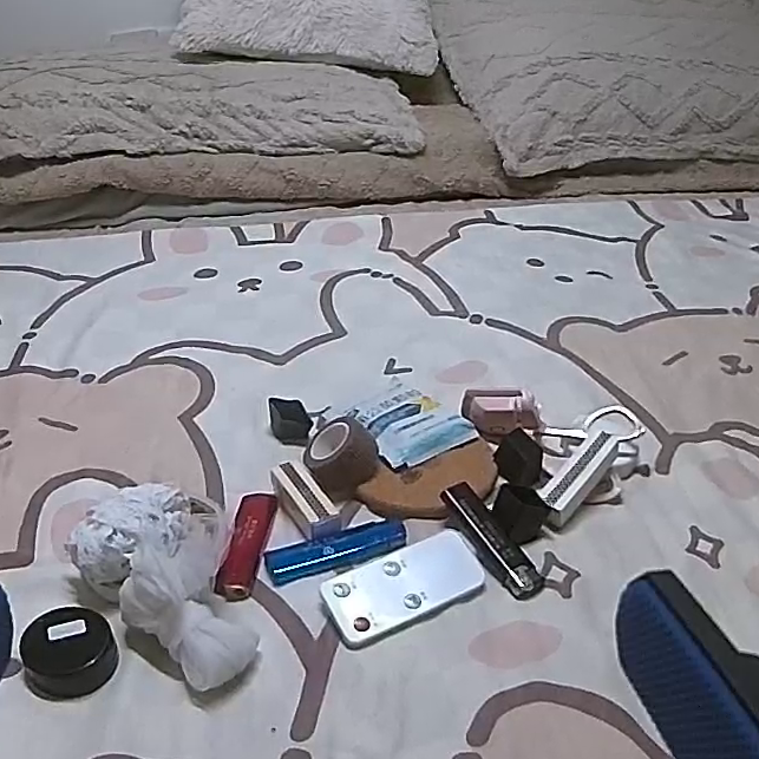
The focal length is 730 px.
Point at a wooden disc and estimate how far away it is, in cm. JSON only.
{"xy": [434, 478], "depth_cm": 43.9}
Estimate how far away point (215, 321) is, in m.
0.649
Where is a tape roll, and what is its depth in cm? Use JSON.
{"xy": [342, 451], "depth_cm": 43.4}
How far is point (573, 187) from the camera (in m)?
0.932
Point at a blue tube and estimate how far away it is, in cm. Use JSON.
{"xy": [334, 551], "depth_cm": 39.3}
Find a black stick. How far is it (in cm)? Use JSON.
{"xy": [490, 537], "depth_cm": 38.3}
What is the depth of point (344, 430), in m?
0.445
